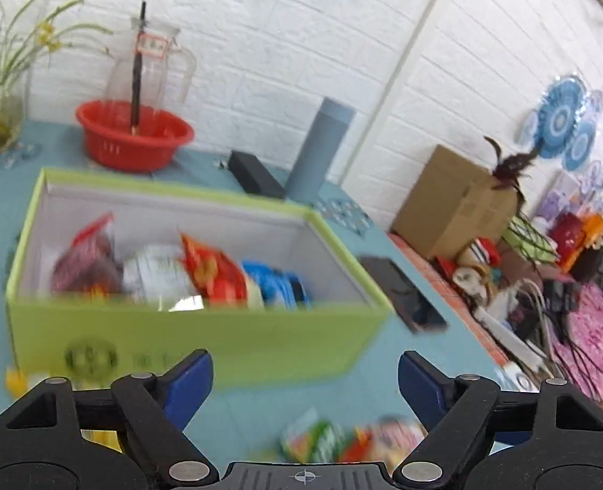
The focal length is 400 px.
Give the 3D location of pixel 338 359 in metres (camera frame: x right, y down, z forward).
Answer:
(0.032, 0.099, 0.330)

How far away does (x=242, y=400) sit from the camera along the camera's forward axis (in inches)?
11.45

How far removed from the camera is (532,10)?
76.6 centimetres

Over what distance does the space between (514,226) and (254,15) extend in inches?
34.82

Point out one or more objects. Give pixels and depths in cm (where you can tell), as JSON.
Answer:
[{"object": "small black box", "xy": [257, 172], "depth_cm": 64.2}, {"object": "lime-green open box", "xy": [195, 339]}, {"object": "glass jug", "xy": [153, 65]}, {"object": "red basin", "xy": [133, 141], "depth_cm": 47.3}, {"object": "grey cylinder", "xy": [321, 148], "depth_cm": 64.7}]

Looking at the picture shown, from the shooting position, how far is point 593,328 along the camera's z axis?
45.87 inches

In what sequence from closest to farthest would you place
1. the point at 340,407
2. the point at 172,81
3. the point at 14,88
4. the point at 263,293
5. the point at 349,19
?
the point at 340,407
the point at 263,293
the point at 14,88
the point at 172,81
the point at 349,19

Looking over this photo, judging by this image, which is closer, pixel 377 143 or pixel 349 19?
pixel 349 19

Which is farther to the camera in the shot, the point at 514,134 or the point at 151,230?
the point at 514,134

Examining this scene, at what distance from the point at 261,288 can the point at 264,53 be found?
47.3cm

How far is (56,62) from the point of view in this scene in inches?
19.85

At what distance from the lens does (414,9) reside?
68.4cm

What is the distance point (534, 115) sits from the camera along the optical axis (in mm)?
995

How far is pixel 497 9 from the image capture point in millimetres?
737

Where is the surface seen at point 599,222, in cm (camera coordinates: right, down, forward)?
(131.7, -11.9, 138.9)

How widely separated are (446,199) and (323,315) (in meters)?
0.710

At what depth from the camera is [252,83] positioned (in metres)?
0.673

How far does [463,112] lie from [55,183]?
2.984 ft
